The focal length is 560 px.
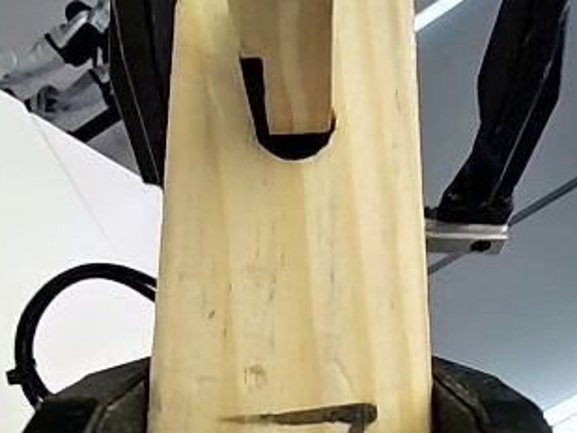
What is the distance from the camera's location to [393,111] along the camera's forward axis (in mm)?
99

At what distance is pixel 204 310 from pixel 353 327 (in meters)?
0.022

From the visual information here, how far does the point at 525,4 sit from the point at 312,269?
3.43 inches

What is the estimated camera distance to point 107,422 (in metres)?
0.067

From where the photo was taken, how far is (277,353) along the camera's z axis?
0.263ft

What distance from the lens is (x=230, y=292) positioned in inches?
3.32

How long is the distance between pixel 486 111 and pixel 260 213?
89 millimetres

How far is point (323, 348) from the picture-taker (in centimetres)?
8.0

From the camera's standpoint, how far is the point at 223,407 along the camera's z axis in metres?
0.077

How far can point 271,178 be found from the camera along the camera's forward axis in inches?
3.62

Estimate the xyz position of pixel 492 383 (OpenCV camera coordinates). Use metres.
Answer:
(0.029, 0.023, 0.076)

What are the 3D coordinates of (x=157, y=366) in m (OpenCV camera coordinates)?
(-0.019, 0.022, 0.081)

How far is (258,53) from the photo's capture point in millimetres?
83

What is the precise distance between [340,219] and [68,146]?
90.1 cm

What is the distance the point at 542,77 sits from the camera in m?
0.137

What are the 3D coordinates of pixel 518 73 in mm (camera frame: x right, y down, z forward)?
(53, -32, 138)

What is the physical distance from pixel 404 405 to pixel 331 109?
46 millimetres
